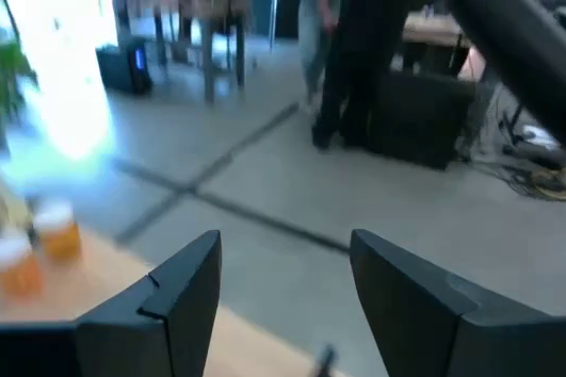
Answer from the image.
Q: fingertips to the white cap at (3,245) under 8 inches? Yes or no?
A: No
